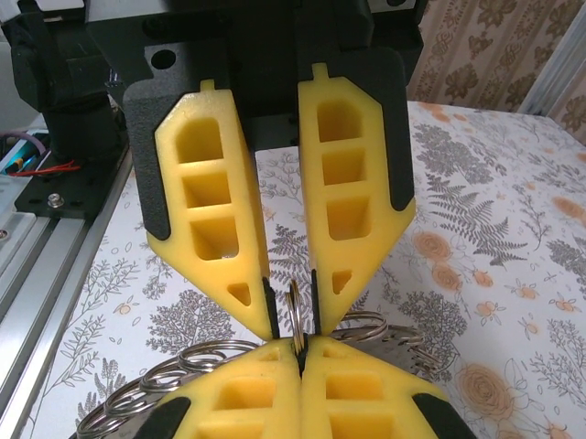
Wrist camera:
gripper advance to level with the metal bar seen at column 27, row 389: 8.9 centimeters
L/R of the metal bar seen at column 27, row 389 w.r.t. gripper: left
